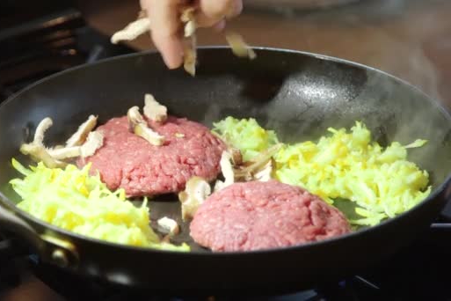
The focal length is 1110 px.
The span of the raw ground beef patty located at 264,217 along its longest direction is 10 cm.
The z-distance from the camera to the raw ground beef patty located at 264,217 is 72 cm.
